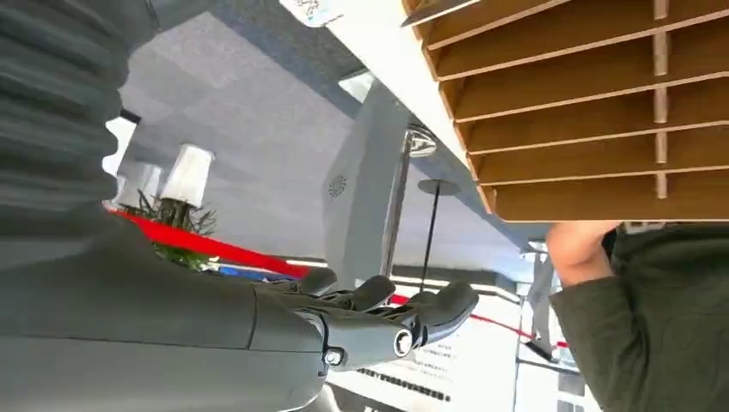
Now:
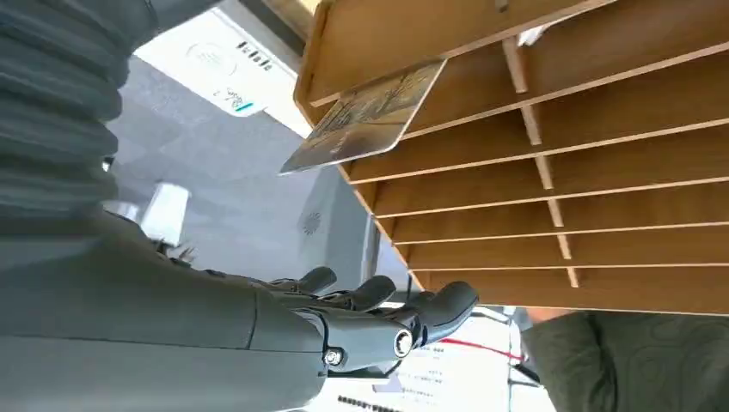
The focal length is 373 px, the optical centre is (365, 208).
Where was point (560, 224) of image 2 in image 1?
[664, 119]
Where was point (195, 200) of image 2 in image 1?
[219, 164]
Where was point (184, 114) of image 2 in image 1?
[213, 73]
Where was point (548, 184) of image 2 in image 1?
[661, 68]
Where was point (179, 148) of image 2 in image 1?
[206, 108]
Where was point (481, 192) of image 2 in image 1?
[580, 86]
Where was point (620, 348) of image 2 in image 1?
[655, 314]
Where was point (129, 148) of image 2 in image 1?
[155, 108]
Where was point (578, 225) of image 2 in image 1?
[685, 119]
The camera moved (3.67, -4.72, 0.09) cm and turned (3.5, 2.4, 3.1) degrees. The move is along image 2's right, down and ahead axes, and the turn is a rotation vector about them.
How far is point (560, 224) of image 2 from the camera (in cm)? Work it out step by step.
Match in image 1: (664, 119)
Lens distortion: small
Corrected for the turn = (664, 119) rotated by (-3.5, -2.4, -3.1) degrees = (631, 130)
Shift in y = 130 − 224 = -94 px
Pixels from centre = 130 − 208 = -78 px
Depth = (focal length × move down − pixels from centre × move ahead) ÷ shift = (373 × (-4.72) − (-78) × 0.09) ÷ (-94) = (-1760.56 − (-7.02)) ÷ (-94) = -1753.54 ÷ (-94) = 18.7 cm
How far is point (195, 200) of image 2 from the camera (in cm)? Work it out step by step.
Match in image 1: (219, 164)
Lens distortion: small
Corrected for the turn = (219, 164) rotated by (-3.5, -2.4, -3.1) degrees = (200, 195)
Shift in x = 200 − 195 = 5 px, too small to triangulate
Depth ≈ 311.9 cm
